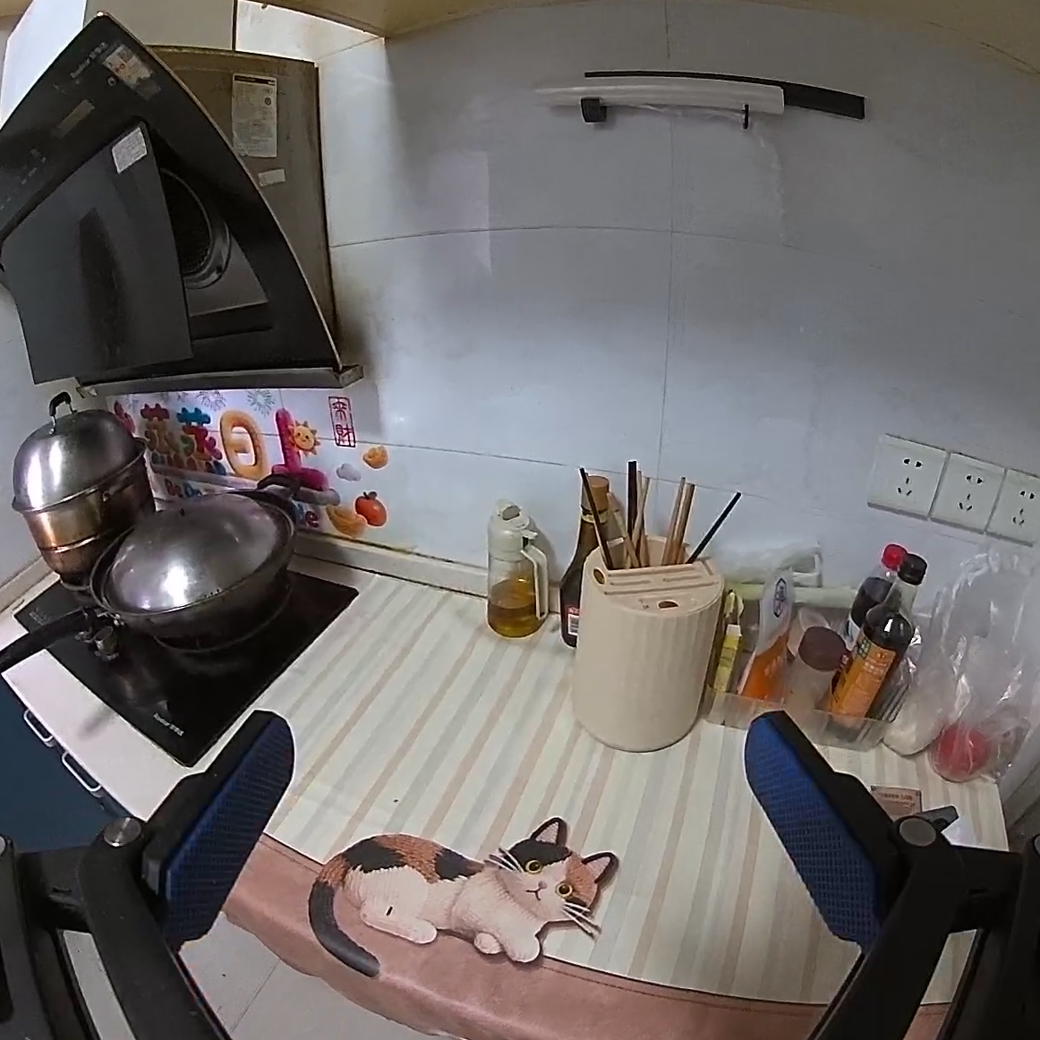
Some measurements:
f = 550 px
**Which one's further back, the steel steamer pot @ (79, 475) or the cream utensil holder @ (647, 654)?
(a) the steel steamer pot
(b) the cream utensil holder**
a

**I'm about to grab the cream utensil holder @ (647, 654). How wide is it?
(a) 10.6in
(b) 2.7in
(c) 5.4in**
c

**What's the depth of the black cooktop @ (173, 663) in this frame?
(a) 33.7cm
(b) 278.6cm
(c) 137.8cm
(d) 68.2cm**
d

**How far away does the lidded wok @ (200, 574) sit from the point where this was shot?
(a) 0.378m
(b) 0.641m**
b

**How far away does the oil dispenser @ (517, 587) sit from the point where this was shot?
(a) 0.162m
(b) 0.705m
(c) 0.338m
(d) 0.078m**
b

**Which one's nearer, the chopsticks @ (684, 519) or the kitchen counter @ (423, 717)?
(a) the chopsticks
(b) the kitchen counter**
a

